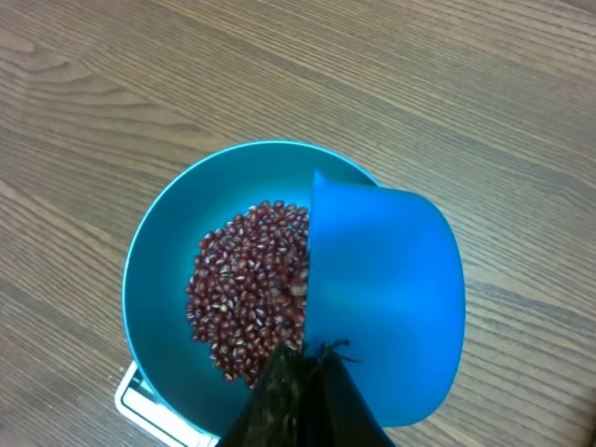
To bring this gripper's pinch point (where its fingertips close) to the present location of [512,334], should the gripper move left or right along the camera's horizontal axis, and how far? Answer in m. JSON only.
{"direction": "right", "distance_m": 0.159}

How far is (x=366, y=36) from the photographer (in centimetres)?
35.6

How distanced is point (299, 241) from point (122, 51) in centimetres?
25.8

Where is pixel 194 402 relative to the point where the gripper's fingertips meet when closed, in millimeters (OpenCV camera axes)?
(-61, 66, 132)

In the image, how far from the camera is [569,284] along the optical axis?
0.987ft

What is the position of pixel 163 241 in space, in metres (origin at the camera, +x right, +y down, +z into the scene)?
(-0.084, 0.011, 0.255)

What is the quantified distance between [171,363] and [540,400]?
26.2cm

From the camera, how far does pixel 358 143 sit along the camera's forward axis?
338mm

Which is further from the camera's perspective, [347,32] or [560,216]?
[347,32]

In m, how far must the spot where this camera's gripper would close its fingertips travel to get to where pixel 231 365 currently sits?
0.179

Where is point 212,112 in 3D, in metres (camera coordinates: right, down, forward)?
(-0.074, -0.097, 0.356)

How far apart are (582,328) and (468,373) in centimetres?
9.4

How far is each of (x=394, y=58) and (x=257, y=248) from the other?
211 mm

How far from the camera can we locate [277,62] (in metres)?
0.360

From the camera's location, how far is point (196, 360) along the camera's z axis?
25.5 cm

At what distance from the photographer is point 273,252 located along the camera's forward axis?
27.3cm

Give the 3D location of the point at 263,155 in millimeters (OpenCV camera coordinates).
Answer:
(-20, -41, 245)

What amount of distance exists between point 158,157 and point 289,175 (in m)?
0.146

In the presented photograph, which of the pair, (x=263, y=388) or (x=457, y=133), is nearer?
(x=263, y=388)

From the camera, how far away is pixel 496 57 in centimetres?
34.1

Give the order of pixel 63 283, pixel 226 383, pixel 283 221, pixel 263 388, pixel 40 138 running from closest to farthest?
pixel 263 388 → pixel 226 383 → pixel 283 221 → pixel 63 283 → pixel 40 138

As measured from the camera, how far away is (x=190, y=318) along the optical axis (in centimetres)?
26.8

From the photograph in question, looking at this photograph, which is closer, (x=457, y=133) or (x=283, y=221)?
(x=283, y=221)

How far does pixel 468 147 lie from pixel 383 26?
0.134 m

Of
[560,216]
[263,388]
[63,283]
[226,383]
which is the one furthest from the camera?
[63,283]

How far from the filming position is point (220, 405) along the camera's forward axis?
0.234 metres

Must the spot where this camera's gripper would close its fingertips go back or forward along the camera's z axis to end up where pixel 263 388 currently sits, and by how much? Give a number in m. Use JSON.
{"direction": "back", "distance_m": 0.023}
